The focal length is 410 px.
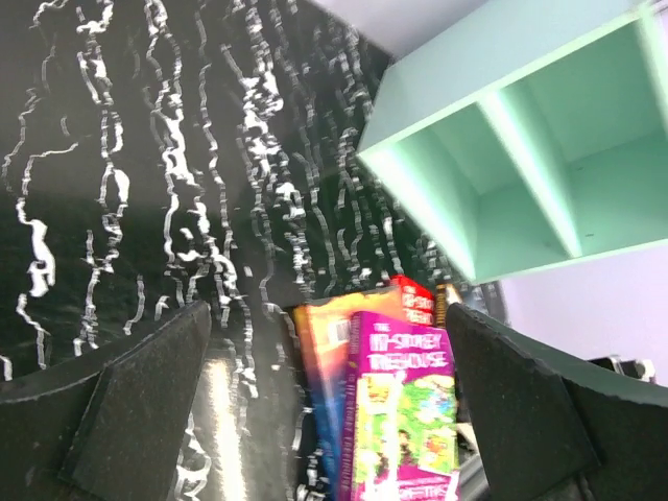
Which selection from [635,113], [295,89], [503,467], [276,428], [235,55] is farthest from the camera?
[635,113]

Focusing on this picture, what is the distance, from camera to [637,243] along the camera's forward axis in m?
0.580

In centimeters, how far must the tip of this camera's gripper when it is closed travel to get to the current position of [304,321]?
26.7

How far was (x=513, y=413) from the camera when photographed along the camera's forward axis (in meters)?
0.097

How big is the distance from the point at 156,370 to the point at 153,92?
341mm

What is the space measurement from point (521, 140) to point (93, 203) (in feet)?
1.619

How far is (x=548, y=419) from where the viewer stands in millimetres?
81

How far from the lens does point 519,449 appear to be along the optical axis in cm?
9.3

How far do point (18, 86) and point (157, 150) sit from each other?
102mm

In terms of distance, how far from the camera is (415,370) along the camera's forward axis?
0.447 meters

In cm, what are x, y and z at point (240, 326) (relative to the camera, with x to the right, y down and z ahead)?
(-8.7, 6.6, 37.4)

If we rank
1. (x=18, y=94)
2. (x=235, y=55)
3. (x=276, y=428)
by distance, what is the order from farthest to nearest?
1. (x=235, y=55)
2. (x=276, y=428)
3. (x=18, y=94)

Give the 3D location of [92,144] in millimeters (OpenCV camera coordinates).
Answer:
(-191, -86, 316)

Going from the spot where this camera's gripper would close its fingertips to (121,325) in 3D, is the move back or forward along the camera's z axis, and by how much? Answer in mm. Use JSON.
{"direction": "forward", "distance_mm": 150}

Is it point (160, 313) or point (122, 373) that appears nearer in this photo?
point (122, 373)

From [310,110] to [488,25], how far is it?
28.2 centimetres

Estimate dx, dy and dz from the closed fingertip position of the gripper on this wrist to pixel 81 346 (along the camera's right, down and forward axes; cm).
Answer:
(-17.2, 4.4, 12.8)

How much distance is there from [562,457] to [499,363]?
0.029 m

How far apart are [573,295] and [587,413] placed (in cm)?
84.5

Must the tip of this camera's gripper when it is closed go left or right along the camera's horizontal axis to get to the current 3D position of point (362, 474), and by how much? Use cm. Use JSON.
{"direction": "right", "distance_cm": 2.7}

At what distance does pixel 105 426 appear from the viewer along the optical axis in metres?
0.079

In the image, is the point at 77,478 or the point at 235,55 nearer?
the point at 77,478

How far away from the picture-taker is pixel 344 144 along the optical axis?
57.0 cm

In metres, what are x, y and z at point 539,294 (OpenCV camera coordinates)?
(0.421, 0.084, 0.837)

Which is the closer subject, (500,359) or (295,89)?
(500,359)

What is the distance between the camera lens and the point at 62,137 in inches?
11.82

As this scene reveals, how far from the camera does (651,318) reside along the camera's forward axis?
2.346 ft
